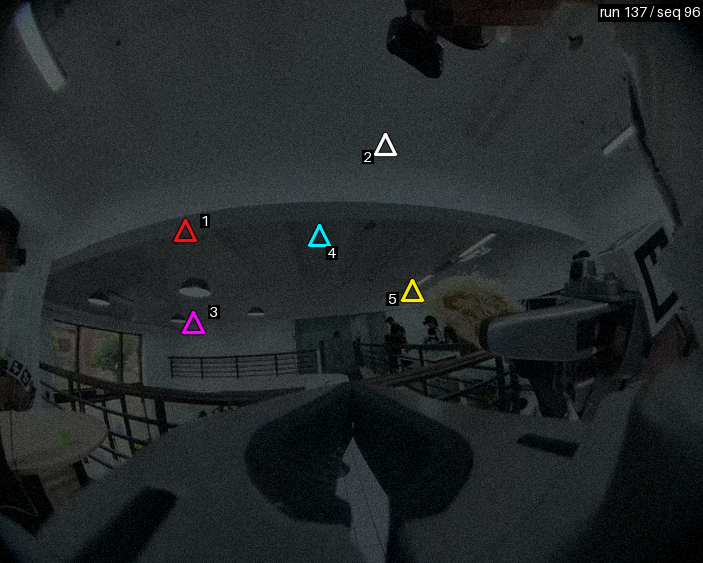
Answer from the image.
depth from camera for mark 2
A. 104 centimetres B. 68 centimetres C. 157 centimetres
C.
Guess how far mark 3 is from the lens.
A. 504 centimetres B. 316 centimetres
A.
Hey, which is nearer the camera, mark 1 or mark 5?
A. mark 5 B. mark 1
B.
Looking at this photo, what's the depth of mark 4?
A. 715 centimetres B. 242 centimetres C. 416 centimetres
C.
